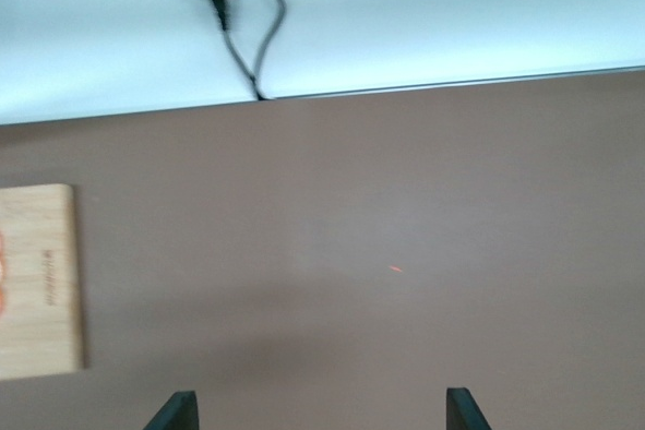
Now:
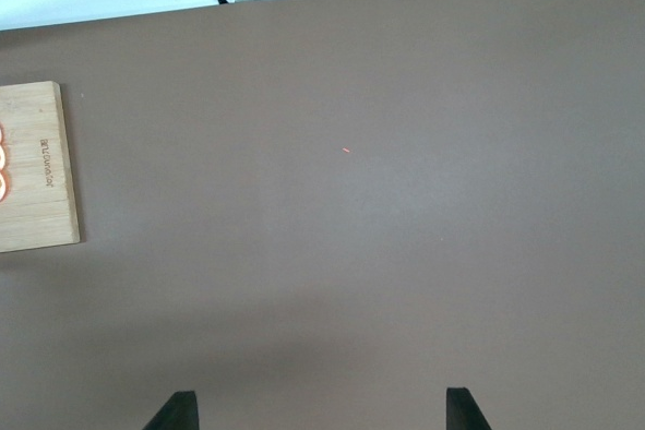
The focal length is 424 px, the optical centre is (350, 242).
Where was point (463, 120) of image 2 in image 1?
[527, 236]
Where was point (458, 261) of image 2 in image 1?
[523, 396]
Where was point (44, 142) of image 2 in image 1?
[48, 253]
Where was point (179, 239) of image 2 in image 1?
[201, 367]
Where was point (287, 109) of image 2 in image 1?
[330, 220]
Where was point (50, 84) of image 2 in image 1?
[60, 187]
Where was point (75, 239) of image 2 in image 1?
[77, 367]
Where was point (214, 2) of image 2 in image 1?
[252, 98]
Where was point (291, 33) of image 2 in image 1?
[337, 135]
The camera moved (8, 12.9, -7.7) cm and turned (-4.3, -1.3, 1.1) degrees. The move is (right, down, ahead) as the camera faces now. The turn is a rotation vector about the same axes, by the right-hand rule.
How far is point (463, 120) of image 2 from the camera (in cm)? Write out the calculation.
Same point in image 1: (527, 236)
Lens distortion: small
With the camera's turn undone = (527, 236) rotated by (4.3, 1.3, -1.1) degrees = (539, 200)
Shift in y = 200 − 120 = 80 px
Pixels from centre = 200 − 242 = -42 px
Depth = (focal length × move down − pixels from centre × move ahead) / shift = (424 × 12.9 − (-42) × (-7.7)) / 80 = (5469.6 − 323.4) / 80 = 5146.2 / 80 = 64.3 cm
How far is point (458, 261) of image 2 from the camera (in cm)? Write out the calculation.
Same point in image 1: (523, 396)
Lens distortion: small
With the camera's turn undone = (523, 396) rotated by (4.3, 1.3, -1.1) degrees = (533, 359)
Shift in y = 359 − 261 = 98 px
Pixels from centre = 359 − 242 = 117 px
Depth = (focal length × move down − pixels from centre × move ahead) / shift = (424 × 12.9 − 117 × (-7.7)) / 98 = (5469.6 − (-900.9)) / 98 = 6370.5 / 98 = 65.0 cm
